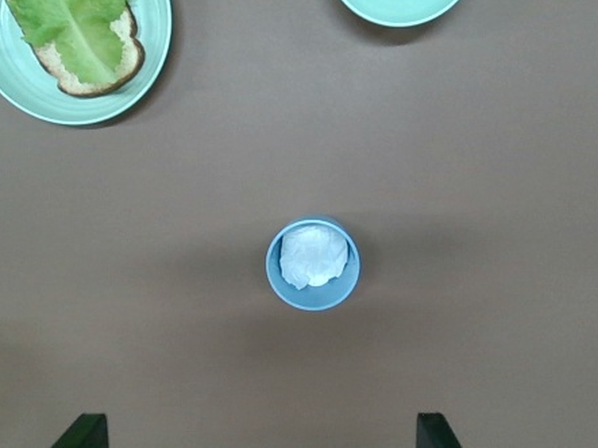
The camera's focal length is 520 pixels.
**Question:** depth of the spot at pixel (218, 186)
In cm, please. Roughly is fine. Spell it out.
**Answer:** fifty-four centimetres

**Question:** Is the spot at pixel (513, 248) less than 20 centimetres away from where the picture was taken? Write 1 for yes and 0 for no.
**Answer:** 0

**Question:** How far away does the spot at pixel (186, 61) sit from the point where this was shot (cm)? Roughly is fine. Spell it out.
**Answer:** fifty-two centimetres

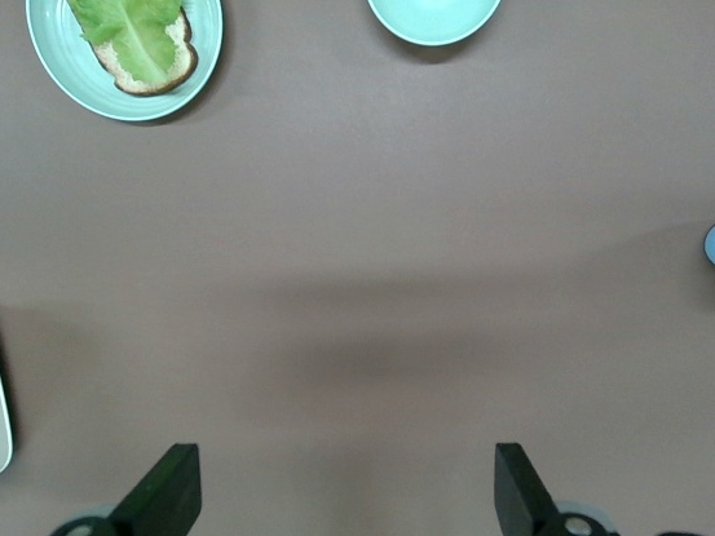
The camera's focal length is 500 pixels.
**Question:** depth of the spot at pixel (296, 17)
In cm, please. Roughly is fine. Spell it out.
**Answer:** fifty-two centimetres

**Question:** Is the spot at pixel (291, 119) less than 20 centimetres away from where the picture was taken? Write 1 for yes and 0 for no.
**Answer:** 0

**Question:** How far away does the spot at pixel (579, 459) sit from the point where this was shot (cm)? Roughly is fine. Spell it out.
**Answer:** sixty centimetres

